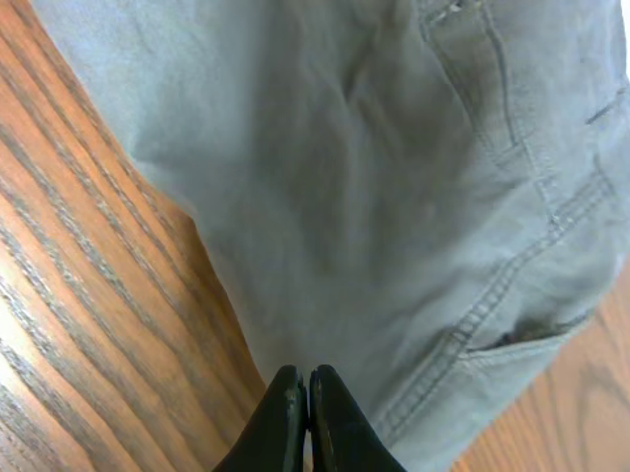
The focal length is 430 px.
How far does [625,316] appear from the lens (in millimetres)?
315

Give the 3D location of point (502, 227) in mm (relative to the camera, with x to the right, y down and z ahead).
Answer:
(87, -4, 199)

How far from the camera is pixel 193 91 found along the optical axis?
5.69 inches

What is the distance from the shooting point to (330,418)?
0.229ft

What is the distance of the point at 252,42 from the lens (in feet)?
0.490

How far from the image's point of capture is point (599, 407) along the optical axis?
0.309m

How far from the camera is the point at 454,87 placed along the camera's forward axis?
0.596 ft

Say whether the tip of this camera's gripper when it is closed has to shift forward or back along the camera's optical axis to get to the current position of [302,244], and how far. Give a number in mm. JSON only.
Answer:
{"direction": "forward", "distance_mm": 74}

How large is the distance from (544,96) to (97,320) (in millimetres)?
216

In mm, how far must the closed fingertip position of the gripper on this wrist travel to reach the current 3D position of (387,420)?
107

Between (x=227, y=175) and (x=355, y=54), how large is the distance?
69 millimetres

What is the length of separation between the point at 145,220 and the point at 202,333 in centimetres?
5.2

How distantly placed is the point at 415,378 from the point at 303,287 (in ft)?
0.217

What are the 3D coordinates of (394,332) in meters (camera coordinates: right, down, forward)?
(0.034, 0.042, 0.185)

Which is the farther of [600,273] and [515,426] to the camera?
[515,426]

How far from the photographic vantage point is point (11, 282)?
14.4 centimetres

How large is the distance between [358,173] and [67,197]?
109 millimetres

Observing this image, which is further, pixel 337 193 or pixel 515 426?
pixel 515 426

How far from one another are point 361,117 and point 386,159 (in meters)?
0.020

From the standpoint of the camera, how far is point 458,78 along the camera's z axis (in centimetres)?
18.1

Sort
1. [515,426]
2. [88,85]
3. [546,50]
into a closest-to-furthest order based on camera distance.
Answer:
[88,85] < [546,50] < [515,426]

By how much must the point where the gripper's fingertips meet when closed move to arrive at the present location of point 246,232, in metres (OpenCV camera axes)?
(-0.024, -0.035, 0.067)

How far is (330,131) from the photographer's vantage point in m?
0.167

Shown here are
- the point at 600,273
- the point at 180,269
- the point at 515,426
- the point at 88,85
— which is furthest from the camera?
the point at 515,426

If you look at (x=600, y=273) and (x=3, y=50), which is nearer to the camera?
(x=3, y=50)

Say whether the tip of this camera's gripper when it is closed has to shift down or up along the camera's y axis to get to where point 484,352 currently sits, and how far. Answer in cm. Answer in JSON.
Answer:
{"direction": "down", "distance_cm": 1.9}

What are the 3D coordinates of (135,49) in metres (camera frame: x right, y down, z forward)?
(-0.058, -0.060, 0.135)
